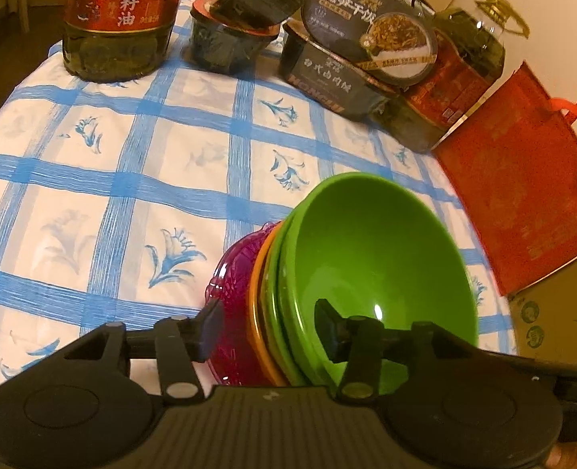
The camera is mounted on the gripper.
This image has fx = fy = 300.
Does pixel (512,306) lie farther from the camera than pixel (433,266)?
Yes.

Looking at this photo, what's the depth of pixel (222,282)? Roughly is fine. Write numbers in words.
Twenty centimetres.

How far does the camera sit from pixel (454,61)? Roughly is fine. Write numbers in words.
Thirty-seven centimetres.

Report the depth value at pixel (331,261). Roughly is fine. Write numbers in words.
Twenty centimetres.

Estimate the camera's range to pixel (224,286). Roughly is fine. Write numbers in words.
Twenty centimetres.

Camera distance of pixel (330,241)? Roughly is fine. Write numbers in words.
Nineteen centimetres.

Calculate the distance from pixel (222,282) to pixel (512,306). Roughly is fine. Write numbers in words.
Fifty-seven centimetres.

